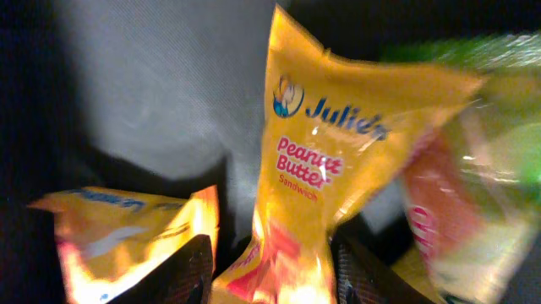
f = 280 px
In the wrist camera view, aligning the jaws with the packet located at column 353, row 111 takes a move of 2.3 centimetres to the right and 5.0 centimetres up.
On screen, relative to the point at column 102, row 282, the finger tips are higher.
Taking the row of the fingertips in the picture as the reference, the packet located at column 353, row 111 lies above it.
